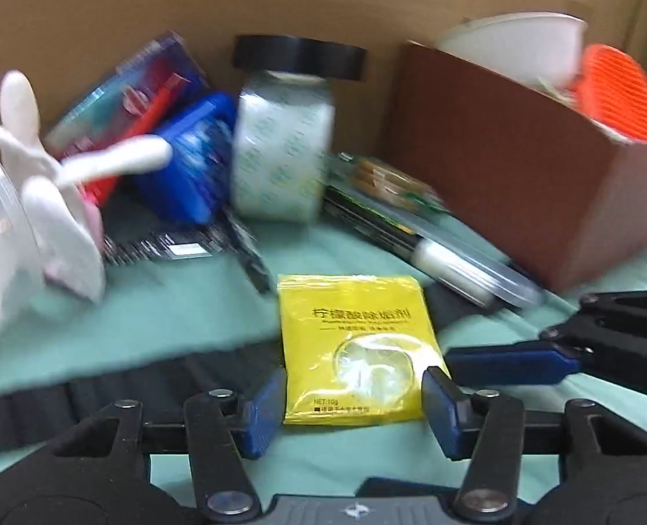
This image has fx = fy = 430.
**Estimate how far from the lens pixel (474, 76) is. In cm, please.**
Approximately 23.4 cm.

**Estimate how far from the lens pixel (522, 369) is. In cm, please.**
Approximately 14.3 cm.

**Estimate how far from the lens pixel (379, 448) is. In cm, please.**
Approximately 14.4 cm.

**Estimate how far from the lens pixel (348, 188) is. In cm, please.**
Approximately 26.6 cm.

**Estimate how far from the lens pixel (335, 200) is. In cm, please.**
Approximately 25.1 cm.

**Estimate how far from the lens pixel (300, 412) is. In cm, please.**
Approximately 14.5 cm.

